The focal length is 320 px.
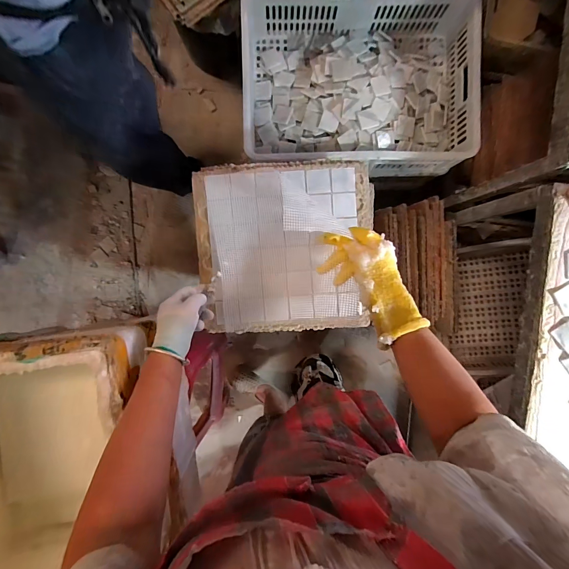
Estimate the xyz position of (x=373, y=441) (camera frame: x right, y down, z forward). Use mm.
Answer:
(157, 275, 555)

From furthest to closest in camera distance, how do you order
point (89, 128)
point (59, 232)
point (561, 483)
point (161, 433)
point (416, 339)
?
point (59, 232)
point (89, 128)
point (416, 339)
point (161, 433)
point (561, 483)

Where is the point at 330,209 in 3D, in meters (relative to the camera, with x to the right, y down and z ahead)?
(0.094, -0.155, 0.652)

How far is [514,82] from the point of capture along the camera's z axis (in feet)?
3.406

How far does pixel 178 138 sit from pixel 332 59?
65.9 cm

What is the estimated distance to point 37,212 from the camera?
116.3 cm

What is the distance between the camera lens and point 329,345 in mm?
1270

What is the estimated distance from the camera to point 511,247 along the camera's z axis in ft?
3.535

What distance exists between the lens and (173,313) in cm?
49.0

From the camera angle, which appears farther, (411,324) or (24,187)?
(24,187)

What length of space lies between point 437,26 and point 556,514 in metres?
1.171

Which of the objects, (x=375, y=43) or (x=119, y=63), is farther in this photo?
(x=375, y=43)

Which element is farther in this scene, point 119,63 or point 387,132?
point 387,132

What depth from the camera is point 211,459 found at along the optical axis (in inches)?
49.74

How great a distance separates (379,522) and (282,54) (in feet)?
3.618

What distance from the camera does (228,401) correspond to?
4.103 ft

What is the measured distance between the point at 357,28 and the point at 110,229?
1068mm

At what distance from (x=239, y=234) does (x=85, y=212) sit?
86.0cm

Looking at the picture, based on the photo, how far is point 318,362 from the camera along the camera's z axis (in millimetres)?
841

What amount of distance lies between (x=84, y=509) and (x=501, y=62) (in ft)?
5.137

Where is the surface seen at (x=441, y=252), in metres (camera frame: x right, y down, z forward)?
(0.441, -0.091, 0.891)

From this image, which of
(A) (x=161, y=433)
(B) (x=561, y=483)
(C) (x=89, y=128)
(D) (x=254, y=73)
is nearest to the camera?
(B) (x=561, y=483)

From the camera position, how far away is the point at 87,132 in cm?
57.6
